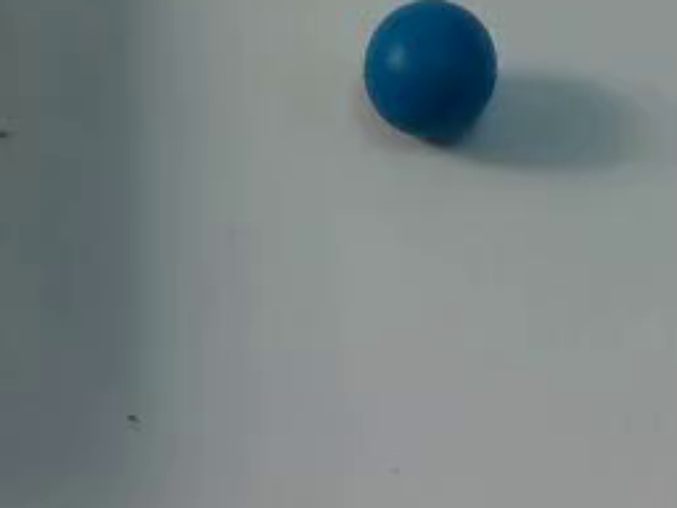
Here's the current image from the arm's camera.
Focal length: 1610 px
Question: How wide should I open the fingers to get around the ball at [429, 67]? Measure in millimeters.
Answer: approximately 41 mm

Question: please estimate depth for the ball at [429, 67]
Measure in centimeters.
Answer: approximately 47.5 cm

